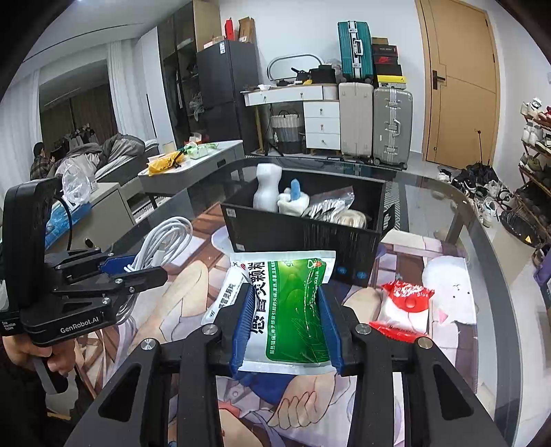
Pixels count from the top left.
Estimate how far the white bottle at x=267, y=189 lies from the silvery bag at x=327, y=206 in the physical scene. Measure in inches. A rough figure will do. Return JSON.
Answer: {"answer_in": 3}
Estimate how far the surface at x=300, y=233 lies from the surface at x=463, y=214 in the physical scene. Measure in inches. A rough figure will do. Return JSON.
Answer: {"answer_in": 15}
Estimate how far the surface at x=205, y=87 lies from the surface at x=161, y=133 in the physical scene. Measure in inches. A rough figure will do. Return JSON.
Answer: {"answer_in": 50}
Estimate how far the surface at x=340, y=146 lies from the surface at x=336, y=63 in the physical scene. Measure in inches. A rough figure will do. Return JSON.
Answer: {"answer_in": 35}
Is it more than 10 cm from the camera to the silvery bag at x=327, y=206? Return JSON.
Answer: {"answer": true}
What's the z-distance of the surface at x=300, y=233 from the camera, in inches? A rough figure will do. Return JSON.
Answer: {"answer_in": 8}
